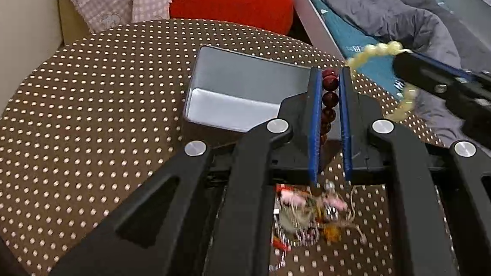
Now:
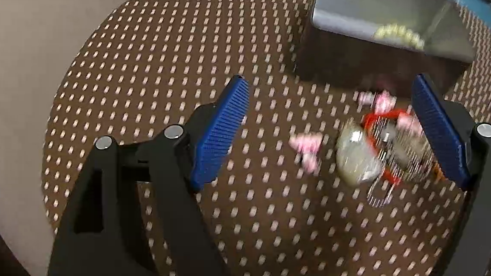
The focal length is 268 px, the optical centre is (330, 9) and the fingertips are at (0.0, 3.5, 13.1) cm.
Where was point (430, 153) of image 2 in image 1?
[315, 222]
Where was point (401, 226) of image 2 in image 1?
out of view
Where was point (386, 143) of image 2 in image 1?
[272, 215]
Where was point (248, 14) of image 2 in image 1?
[138, 92]
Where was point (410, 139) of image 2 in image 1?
[295, 211]
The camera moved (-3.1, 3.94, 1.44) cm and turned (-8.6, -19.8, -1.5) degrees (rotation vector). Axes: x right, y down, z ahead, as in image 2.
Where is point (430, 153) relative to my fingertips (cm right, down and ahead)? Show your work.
Match in image 1: (315, 222)
Lens distortion: too large to triangulate
Depth by eye ≈ 18.0 cm
Right of the camera ≈ 8.0 cm
Down from the camera ≈ 11.5 cm
From the fingertips = (right, down, depth) - fingertips = (8.0, 11.5, 18.0) - (0.0, 3.5, 13.1) = (8.0, 8.0, 4.9) cm
Between the fingers? no
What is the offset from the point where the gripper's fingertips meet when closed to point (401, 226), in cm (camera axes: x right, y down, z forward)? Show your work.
Match in image 1: out of view, so can't triangulate
Depth by eye ≈ 13.5 cm
Right of the camera ≈ 5.0 cm
Down from the camera ≈ 15.1 cm
From the fingertips = (right, down, depth) - fingertips = (5.0, 15.1, 13.5) - (0.0, 3.5, 13.1) = (5.0, 11.6, 0.4) cm
Between the fingers? no
